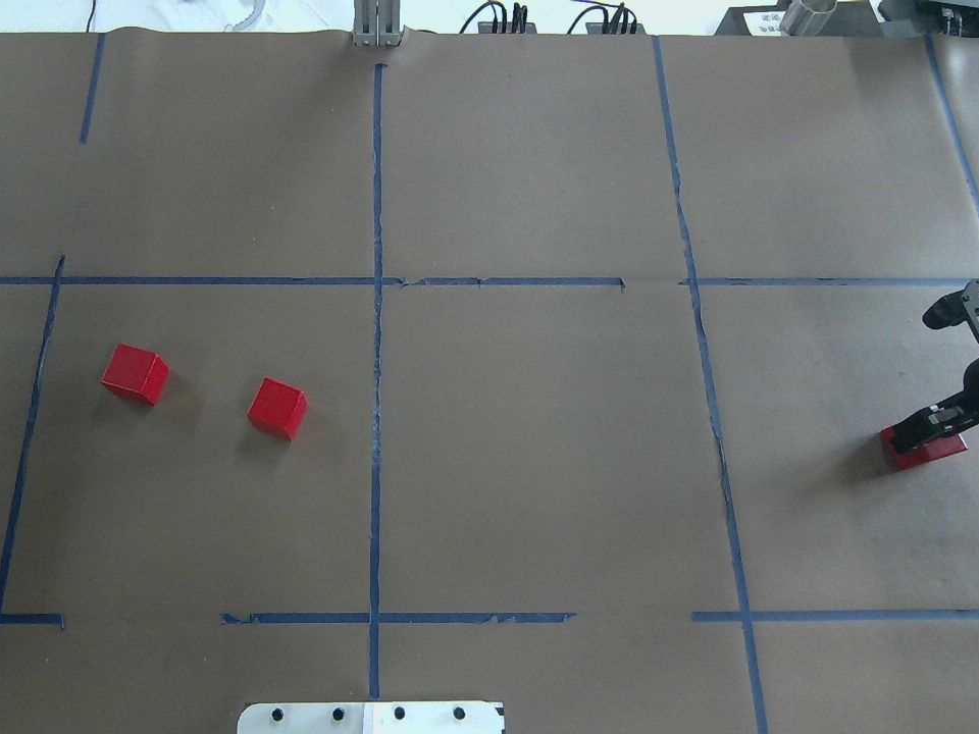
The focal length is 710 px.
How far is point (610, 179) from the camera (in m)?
0.954
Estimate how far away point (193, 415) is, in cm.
83.3
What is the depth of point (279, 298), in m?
0.891
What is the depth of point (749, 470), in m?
0.817
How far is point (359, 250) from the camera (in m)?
0.912
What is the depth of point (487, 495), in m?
0.802
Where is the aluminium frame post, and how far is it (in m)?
(375, 22), 0.992 m
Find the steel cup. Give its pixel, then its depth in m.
(802, 17), 1.075 m
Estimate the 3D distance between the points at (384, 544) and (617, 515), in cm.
26.2
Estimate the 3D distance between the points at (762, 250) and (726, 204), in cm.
7.6
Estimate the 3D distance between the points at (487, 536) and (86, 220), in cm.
64.5
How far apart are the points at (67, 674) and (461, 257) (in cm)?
64.4
